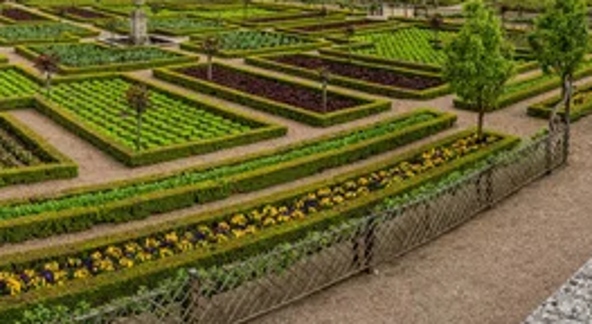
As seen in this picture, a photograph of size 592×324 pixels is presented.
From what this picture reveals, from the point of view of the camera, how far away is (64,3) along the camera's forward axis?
158 feet

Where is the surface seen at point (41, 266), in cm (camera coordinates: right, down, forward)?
(-366, 152, 1241)

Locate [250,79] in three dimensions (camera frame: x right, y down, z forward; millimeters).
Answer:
(-1404, -2547, 27240)

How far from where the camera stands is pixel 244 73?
2812 centimetres

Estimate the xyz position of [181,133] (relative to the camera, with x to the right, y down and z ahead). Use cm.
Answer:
(-273, -67, 2078)

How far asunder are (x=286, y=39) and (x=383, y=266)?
2322cm

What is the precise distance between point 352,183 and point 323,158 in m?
1.47

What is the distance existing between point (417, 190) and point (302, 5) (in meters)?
36.0

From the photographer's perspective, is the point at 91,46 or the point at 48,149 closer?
the point at 48,149

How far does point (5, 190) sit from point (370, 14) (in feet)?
112

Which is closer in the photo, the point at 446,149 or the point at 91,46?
the point at 446,149

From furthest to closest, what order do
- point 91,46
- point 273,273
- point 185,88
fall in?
point 91,46
point 185,88
point 273,273

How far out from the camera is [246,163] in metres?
18.6

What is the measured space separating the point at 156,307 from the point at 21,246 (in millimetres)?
4328

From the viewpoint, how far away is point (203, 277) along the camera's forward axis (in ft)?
35.0

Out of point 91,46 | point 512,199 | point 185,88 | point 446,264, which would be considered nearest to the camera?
point 446,264

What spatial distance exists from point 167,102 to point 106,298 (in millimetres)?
12735

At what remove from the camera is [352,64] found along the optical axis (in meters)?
30.5

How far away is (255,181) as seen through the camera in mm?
17200

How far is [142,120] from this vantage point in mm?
21664

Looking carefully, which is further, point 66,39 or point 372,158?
point 66,39

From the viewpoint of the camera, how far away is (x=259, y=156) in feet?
62.2

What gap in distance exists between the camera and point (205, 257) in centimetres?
1297
